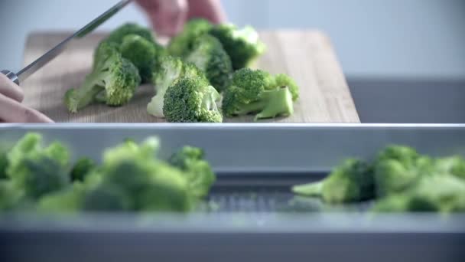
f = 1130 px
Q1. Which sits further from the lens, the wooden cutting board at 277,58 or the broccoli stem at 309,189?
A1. the wooden cutting board

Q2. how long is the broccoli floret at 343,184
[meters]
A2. 0.051 meters

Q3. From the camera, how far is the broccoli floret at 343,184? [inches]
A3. 28.8 inches

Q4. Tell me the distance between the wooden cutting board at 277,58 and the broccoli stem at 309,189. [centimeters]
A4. 37.4 centimeters

